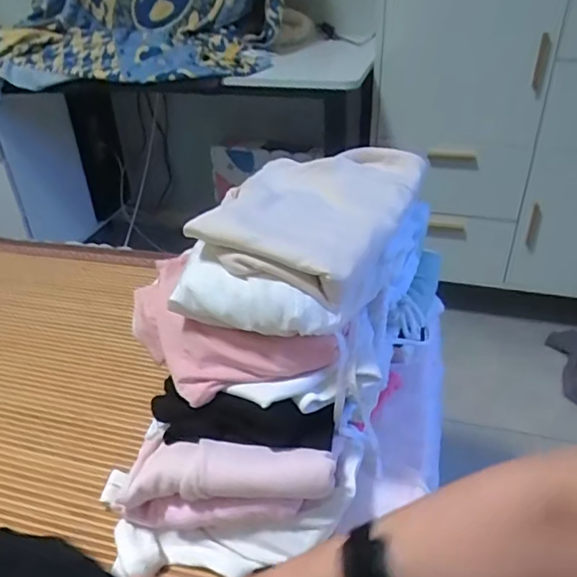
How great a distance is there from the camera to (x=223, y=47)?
1408 millimetres

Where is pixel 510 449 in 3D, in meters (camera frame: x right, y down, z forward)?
(0.498, 0.361, 1.209)

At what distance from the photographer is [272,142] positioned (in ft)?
6.736

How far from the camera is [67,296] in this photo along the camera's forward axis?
91.9cm

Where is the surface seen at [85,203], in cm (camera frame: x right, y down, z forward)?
(-79.5, -33.2, 210.7)

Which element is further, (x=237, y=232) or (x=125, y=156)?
(x=125, y=156)

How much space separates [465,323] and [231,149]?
1.095 metres

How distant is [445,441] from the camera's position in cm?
121.4

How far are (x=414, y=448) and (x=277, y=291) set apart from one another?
27.5 centimetres

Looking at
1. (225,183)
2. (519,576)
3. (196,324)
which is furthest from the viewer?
(225,183)

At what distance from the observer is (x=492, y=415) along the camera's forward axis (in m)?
1.309

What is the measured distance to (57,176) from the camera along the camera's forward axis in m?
1.851

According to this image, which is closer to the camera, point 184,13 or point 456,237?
point 456,237

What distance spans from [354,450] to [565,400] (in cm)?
97.8

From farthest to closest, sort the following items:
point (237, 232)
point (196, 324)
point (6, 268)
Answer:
point (6, 268) → point (196, 324) → point (237, 232)

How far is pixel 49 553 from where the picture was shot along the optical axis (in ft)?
1.781

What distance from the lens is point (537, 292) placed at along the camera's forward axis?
1.541 metres

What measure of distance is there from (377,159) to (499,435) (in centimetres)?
86.4

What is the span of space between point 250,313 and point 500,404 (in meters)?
1.033

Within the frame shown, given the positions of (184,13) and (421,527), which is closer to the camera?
(421,527)

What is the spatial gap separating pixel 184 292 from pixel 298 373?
135mm

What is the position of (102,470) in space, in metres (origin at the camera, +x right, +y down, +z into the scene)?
(-0.217, 0.212, 0.627)

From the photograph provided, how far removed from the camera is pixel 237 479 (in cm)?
49.9
